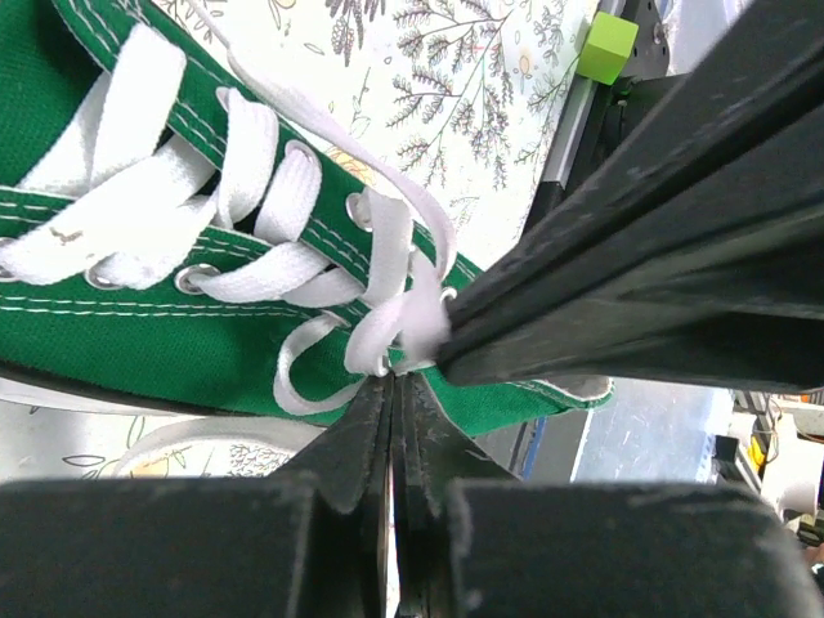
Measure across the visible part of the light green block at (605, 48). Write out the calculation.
Actual size ≈ 2.6 cm
Opposite edges: (586, 41), (628, 56)
Apparent size = √((628 - 586)² + (56 - 41)²) = 45 px
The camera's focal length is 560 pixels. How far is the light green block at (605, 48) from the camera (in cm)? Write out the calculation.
Depth = focal length × actual size / apparent size = 560 × 2.6 / 45 = 32.4 cm
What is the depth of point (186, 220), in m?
0.104
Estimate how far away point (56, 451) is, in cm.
14.0
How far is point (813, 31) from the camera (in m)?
0.074
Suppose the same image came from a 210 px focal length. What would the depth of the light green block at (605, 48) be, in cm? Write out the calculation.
Depth = focal length × actual size / apparent size = 210 × 2.6 / 45 = 12.1 cm
